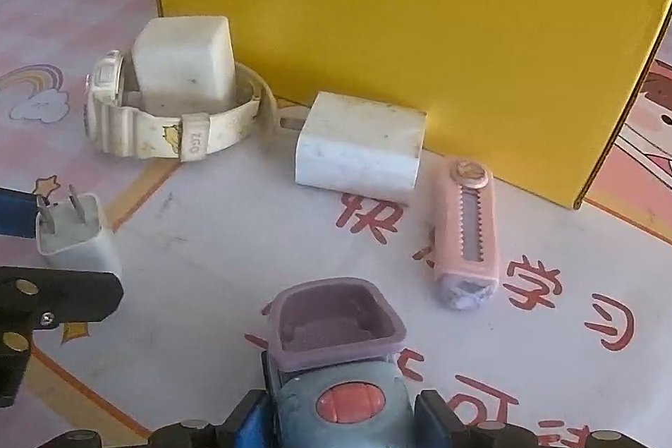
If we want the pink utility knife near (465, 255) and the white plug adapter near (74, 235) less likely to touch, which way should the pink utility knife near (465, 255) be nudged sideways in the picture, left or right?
right

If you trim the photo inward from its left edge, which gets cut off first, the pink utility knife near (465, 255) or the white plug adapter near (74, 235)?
the white plug adapter

